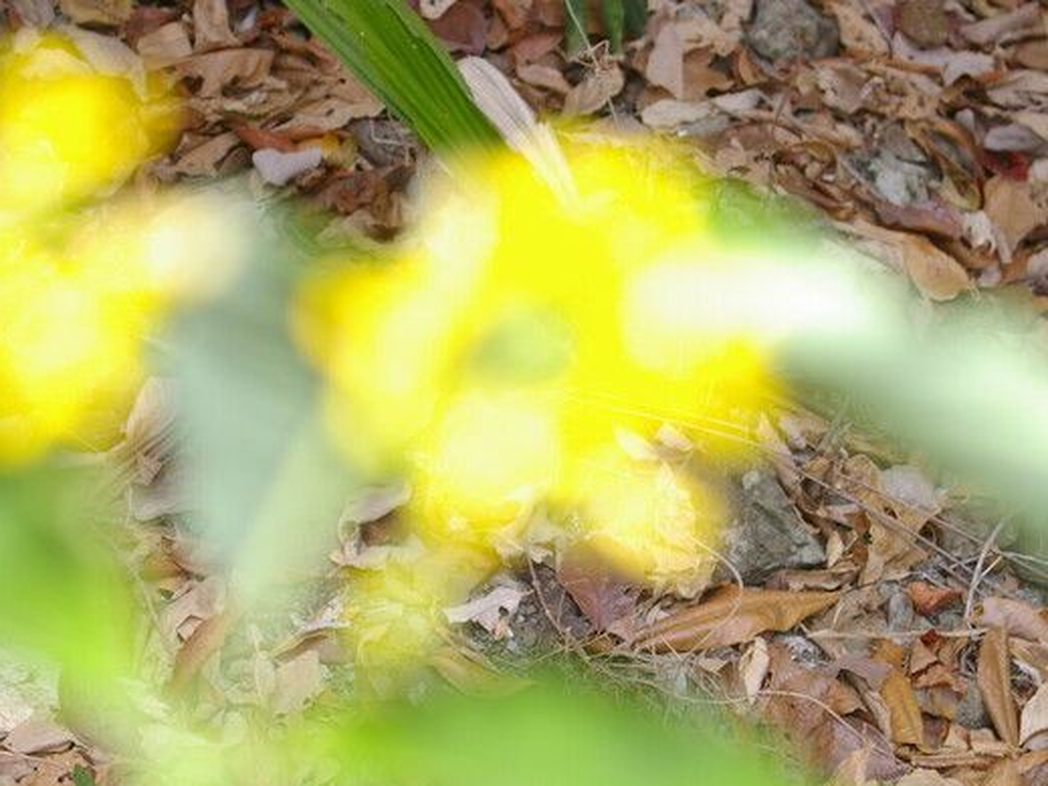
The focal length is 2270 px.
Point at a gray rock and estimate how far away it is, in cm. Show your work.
Pixel: (768, 532)
Edges: (752, 469), (778, 570)
Size in the image = √((778 − 752)² + (570 − 469)²) = 104 px
True size ≈ 3.8 cm
Depth = focal length × true size / size in the image = 2270 × 3.8 / 104 = 82.9 cm
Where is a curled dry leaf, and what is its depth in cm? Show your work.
Pixel: (734, 619)
Edges: (639, 639), (836, 595)
Size in the image = √((836 − 639)² + (639 − 595)²) = 202 px
True size ≈ 7.1 cm
Depth = focal length × true size / size in the image = 2270 × 7.1 / 202 = 79.8 cm
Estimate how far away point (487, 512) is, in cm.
79.5
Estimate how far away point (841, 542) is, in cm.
83.3
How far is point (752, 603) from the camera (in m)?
0.80
